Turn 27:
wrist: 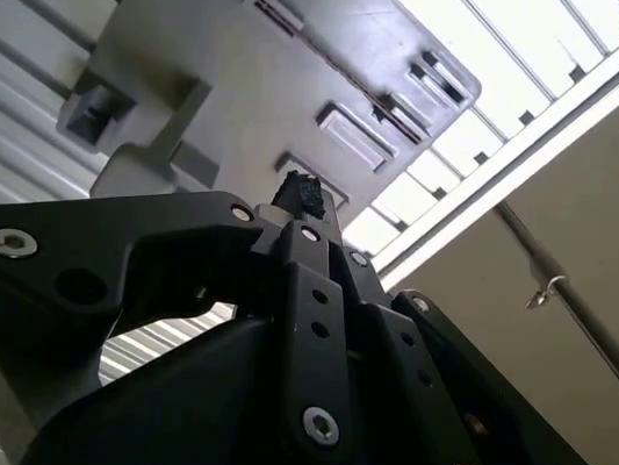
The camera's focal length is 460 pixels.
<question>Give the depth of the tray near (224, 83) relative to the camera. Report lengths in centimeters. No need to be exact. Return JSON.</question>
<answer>{"estimate_cm": 30}</answer>
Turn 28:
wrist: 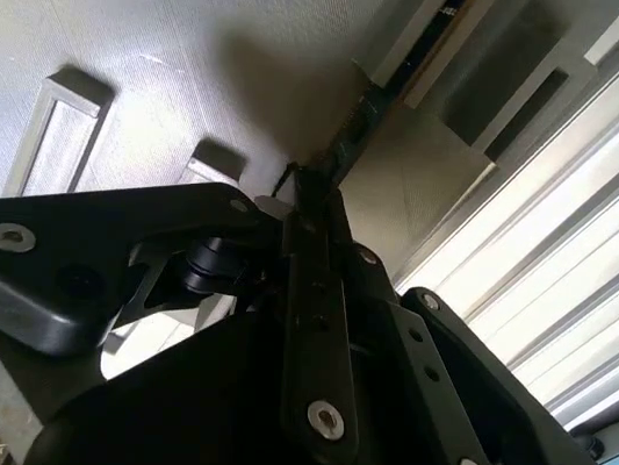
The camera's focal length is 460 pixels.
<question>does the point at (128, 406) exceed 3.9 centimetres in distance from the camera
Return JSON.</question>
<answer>{"estimate": true}</answer>
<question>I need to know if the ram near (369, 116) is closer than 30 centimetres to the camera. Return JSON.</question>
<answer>{"estimate": true}</answer>
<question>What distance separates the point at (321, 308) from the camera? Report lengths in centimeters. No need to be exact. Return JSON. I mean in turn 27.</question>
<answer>{"estimate_cm": 9}</answer>
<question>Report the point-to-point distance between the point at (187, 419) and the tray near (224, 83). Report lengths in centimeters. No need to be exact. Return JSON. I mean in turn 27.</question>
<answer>{"estimate_cm": 27}</answer>
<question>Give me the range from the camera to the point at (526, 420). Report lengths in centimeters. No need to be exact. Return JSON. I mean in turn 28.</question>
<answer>{"estimate_cm": 9}</answer>
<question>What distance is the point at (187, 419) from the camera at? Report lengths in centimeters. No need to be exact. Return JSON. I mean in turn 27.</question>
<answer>{"estimate_cm": 6}</answer>
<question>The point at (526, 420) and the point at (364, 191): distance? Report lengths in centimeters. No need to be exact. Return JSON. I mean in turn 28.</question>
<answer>{"estimate_cm": 9}</answer>
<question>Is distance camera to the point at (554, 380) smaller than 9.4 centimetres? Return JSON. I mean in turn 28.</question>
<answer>{"estimate": false}</answer>
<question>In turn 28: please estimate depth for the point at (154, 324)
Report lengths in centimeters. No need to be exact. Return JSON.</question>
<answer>{"estimate_cm": 20}</answer>
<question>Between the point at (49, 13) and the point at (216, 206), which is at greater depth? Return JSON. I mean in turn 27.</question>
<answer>{"estimate": "point at (49, 13)"}</answer>
